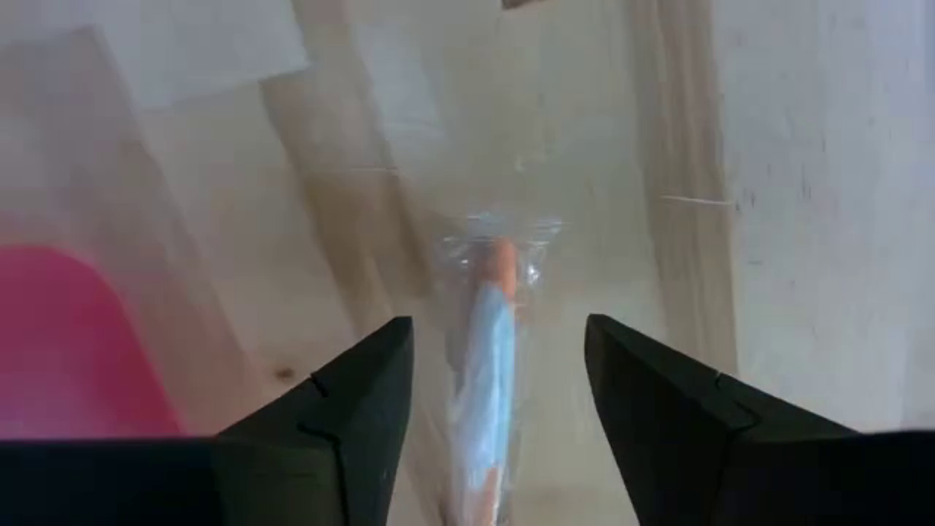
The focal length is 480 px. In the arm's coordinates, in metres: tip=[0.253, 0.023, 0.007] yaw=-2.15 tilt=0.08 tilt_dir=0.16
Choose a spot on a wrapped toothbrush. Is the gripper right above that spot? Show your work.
Wrapped toothbrush: at (490, 358)
Where the gripper would land: (509, 316)
Offset right in the picture ≈ -0.005 m
Offset up in the picture ≈ -0.012 m
Picture right, in the arm's axes = (cos(yaw), sin(yaw)) = (cos(-2.15), sin(-2.15)) = (-0.547, -0.837)
Picture up, in the arm's axes = (-sin(yaw), cos(yaw)) = (0.837, -0.547)
Move = offset right * picture right + offset up * picture up = -0.005 * (-0.547, -0.837) + (-0.012) * (0.837, -0.547) = (-0.007, 0.011) m
New position = tip + move = (0.253, 0.023) + (-0.007, 0.011) = (0.246, 0.034) m
Distance to move = sqrt((-0.007)^2 + 0.011^2) = 0.013 m
Lined up (within 0.02 m)? 0.013 < 0.02, so yes
